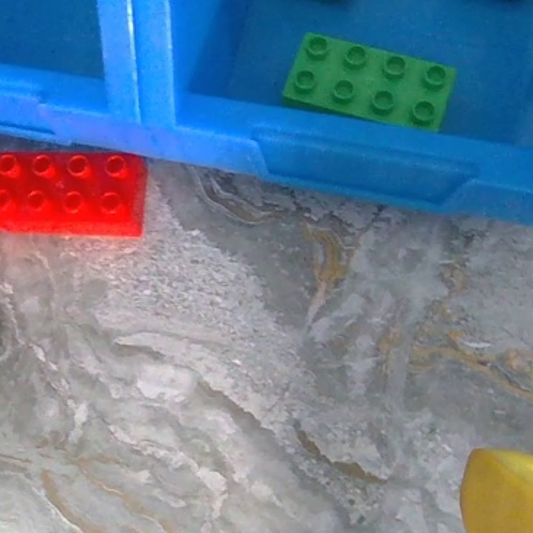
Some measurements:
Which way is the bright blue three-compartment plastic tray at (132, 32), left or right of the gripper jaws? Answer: left
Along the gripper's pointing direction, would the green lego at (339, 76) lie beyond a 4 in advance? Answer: yes
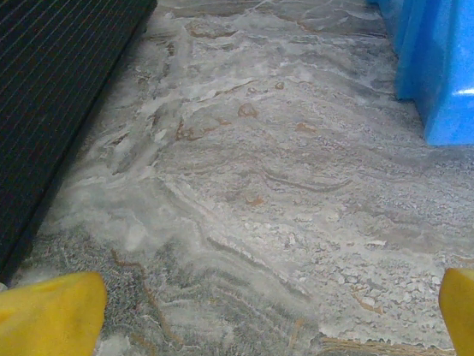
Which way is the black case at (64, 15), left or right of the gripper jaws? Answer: left
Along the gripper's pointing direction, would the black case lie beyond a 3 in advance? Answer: yes
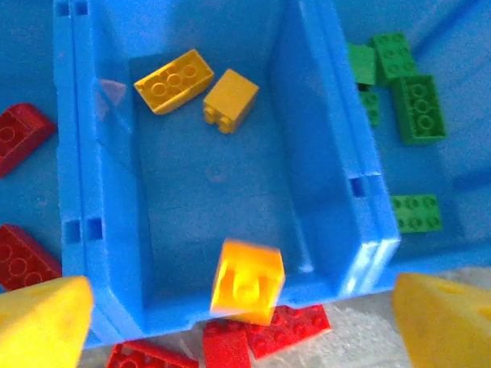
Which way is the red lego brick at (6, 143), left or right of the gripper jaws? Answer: left
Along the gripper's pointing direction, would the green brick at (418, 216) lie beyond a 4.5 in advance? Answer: yes
